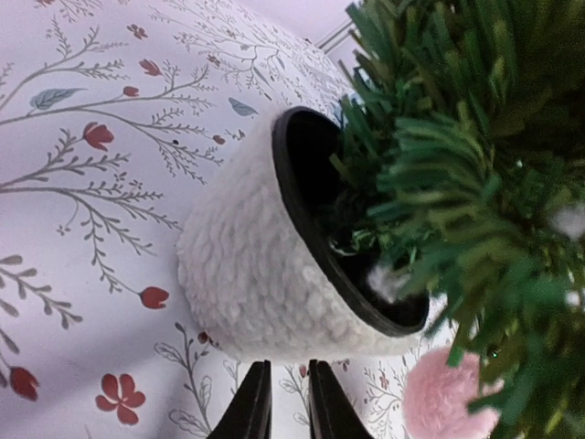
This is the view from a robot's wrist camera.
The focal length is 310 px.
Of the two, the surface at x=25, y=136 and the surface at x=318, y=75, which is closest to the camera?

The surface at x=25, y=136.

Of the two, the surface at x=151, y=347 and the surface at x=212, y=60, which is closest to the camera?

The surface at x=151, y=347.

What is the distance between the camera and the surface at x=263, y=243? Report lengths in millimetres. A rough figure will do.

~84 mm.

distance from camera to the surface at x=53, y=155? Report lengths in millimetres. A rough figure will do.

~95 mm.

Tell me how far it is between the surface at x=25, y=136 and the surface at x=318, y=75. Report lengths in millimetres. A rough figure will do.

~479 mm.

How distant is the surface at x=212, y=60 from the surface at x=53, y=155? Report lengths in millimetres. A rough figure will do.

~173 mm.

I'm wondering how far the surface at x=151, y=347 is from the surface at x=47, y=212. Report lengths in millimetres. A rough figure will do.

~60 mm.

